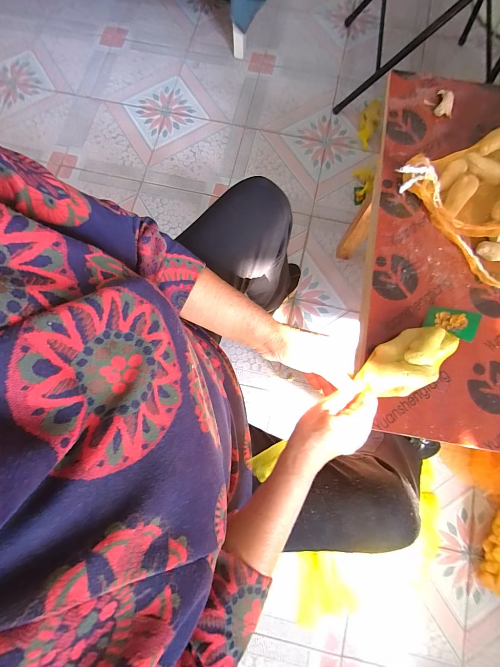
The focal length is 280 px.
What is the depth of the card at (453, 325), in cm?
37.9
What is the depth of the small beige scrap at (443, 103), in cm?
47.0
